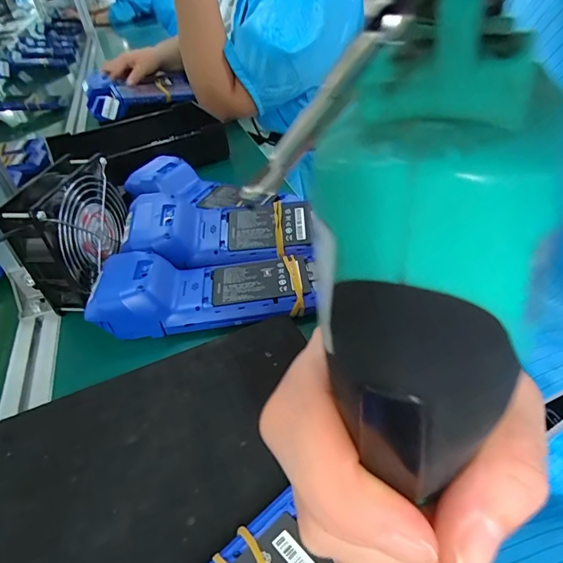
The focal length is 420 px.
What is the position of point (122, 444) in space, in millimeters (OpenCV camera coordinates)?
(-111, 114, 287)

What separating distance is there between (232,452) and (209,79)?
806 mm

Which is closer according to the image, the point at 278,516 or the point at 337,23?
the point at 278,516

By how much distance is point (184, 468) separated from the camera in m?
0.269

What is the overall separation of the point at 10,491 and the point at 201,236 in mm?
275

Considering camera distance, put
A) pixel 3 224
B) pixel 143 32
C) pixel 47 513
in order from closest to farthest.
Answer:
pixel 47 513, pixel 3 224, pixel 143 32

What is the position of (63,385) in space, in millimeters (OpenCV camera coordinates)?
(-180, 87, 347)

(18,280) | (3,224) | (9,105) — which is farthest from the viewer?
(9,105)

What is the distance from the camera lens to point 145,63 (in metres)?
0.958

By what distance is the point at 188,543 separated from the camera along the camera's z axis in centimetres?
23.6

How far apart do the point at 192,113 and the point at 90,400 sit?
1.859ft

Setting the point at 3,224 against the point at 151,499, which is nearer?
the point at 151,499

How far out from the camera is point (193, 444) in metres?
0.284

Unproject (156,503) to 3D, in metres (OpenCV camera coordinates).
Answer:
(-0.077, 0.138, 0.253)

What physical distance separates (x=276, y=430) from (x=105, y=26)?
2041mm

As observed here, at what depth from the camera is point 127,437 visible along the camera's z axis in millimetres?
291

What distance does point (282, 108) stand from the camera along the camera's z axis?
83.7 centimetres

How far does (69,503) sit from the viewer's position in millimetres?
258

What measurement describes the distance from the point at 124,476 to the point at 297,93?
2.414 feet

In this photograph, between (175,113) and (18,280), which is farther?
(175,113)

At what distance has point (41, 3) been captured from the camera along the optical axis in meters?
2.170

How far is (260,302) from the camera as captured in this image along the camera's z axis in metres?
0.379

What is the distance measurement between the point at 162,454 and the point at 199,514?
51 mm
